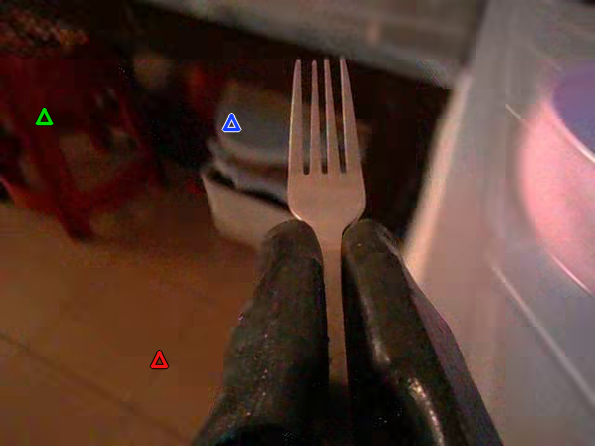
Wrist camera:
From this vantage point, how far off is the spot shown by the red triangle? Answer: The camera is 81.7 centimetres from the spot shown by the red triangle.
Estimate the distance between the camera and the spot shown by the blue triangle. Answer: Around 89.6 centimetres.
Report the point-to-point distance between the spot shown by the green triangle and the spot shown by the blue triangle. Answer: About 41.2 centimetres apart.
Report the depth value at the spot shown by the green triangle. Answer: Estimated at 83.5 centimetres.
